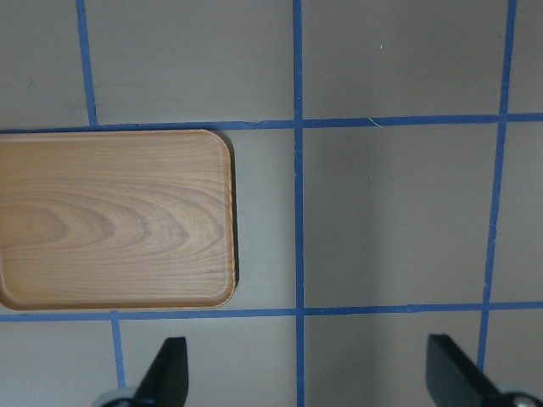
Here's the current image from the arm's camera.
Seen from the camera, point 242,193 lies at a depth of 0.485 m.
From where the picture was taken, point 328,368 is about 0.532 m away.
The camera sees point 484,331 at a depth of 0.522 m.
